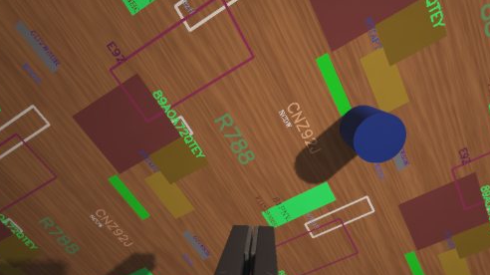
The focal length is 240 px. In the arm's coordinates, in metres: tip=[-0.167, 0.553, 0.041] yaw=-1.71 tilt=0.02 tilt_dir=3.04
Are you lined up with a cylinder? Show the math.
Cylinder: pixel (372, 134)
Going straight down, the gripper lands at: (264, 159)
Gap right in the picture ≈ 0.073 m
Gap up in the picture ≈ 0.034 m
Picture right, in the arm's axes = (cos(yaw), sin(yaw)) = (cos(-1.71), sin(-1.71)) = (-0.139, -0.990)
Picture up, in the arm's axes = (-sin(yaw), cos(yaw)) = (0.990, -0.139)
Move = gap right × picture right + gap up × picture up = 0.073 × (-0.139, -0.990) + 0.034 × (0.990, -0.139) = (0.024, -0.077) m
Target = tip + move = (-0.167, 0.553) + (0.024, -0.077) = (-0.143, 0.476) m
Distance to move = √(0.024² + (-0.077)²) = 0.081 m
Lined up (within 0.02 m)? 0.081 ≥ 0.02, so no
